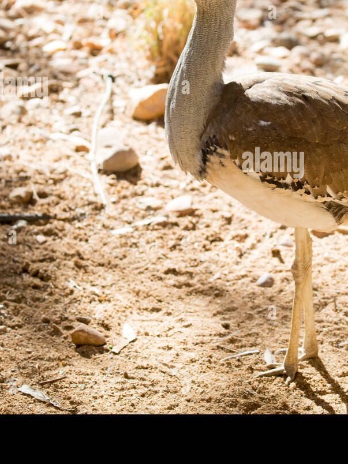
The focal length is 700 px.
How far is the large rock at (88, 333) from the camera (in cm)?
382.0
